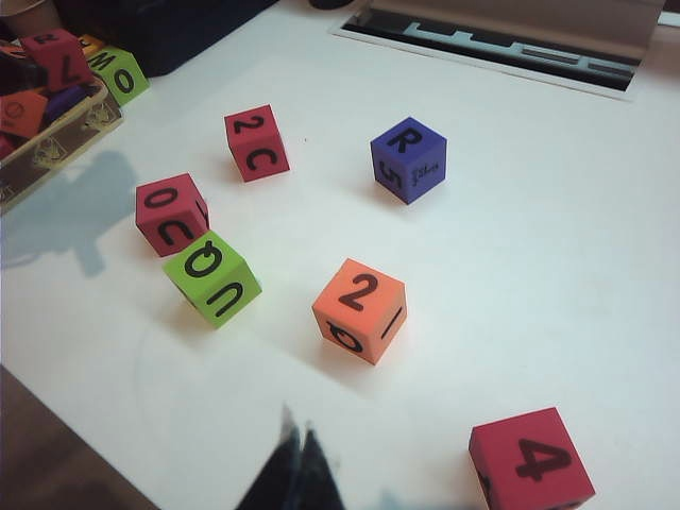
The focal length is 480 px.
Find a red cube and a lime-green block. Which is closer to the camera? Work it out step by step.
Red cube: at (253, 137), depth ≈ 48.1 cm
Lime-green block: at (208, 271), depth ≈ 38.9 cm
Compare the depths: 38.9 < 48.1
Answer: lime-green block
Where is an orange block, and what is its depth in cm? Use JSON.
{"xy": [359, 308], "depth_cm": 34.8}
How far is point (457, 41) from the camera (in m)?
0.618
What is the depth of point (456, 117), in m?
0.533
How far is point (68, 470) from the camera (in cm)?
112.0
